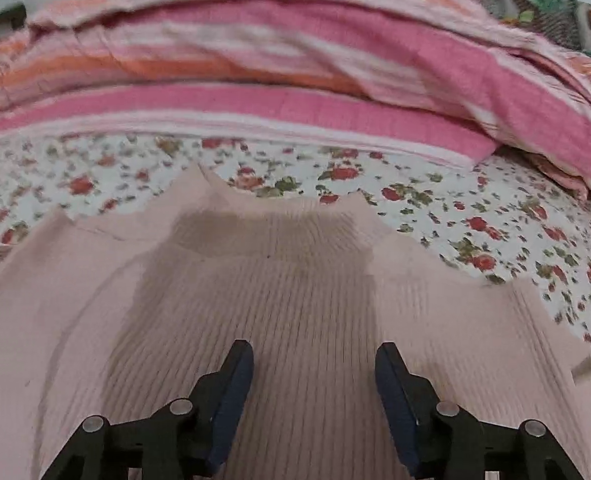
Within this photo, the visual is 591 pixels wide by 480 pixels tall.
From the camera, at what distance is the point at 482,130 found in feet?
0.986

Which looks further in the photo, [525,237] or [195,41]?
[195,41]

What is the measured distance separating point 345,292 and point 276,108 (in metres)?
0.237

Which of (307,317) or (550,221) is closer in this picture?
(307,317)

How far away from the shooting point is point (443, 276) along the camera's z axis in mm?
160

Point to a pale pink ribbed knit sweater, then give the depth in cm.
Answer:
(283,281), 14.8 cm

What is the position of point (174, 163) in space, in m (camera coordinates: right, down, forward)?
(-0.110, -0.071, 0.259)

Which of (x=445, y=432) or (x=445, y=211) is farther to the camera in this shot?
(x=445, y=211)

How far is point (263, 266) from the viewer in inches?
6.09

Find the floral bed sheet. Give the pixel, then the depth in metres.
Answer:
(509, 231), 0.217 metres

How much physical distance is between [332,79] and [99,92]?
1.138ft

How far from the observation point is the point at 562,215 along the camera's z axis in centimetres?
24.9

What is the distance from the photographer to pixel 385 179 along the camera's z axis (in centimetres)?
25.1

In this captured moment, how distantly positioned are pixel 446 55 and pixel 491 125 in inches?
3.71

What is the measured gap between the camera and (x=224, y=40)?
11.50 inches

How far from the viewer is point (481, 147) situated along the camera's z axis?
29.7 cm

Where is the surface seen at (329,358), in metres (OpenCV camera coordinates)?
(0.014, 0.048, 0.118)

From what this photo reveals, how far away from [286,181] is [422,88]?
189 millimetres

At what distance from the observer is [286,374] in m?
0.112
